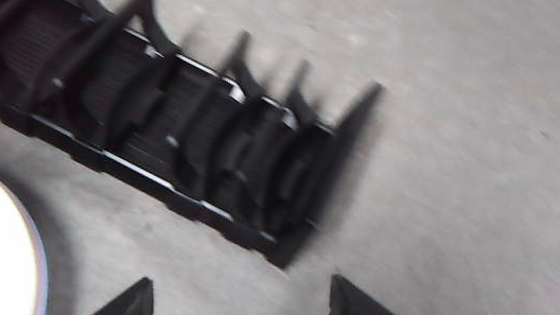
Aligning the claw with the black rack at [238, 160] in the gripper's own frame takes 0.1 inches to the left and 1.6 inches down.
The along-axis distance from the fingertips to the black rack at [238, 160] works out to 8.8 inches.
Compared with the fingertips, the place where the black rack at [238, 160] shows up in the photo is higher.
